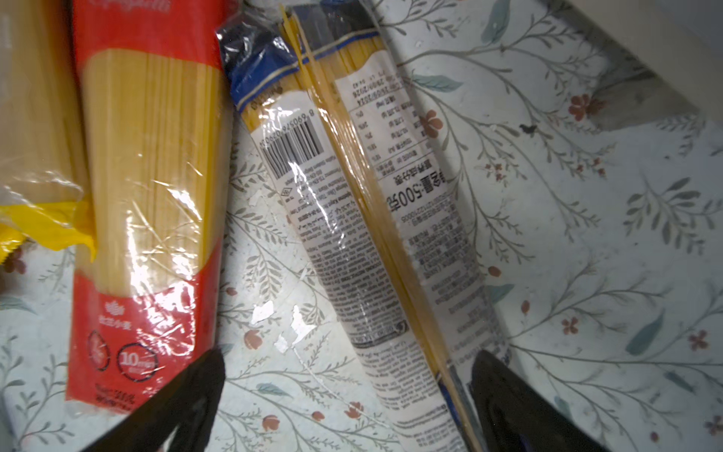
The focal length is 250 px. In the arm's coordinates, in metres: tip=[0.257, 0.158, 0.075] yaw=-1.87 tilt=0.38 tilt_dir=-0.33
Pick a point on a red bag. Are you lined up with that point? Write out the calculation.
Red bag: pixel (144, 156)
Going straight down, the gripper lands at: (344, 311)
Error right in the picture ≈ -0.096 m
Error up in the picture ≈ 0.076 m
Picture right, in the arm's axes = (cos(yaw), sin(yaw)) = (cos(-1.87), sin(-1.87)) = (-0.295, -0.956)
Picture up, in the arm's axes = (-sin(yaw), cos(yaw)) = (0.956, -0.295)
Move = error right · picture right + error up · picture up = -0.096 · (-0.295, -0.956) + 0.076 · (0.956, -0.295) = (0.101, 0.069) m
New position = tip + move = (0.257, 0.158) + (0.101, 0.069) = (0.358, 0.227) m
Length of the move = √(0.101² + 0.069²) = 0.122 m
Lined up (within 0.02 m)? 0.122 ≥ 0.02, so no
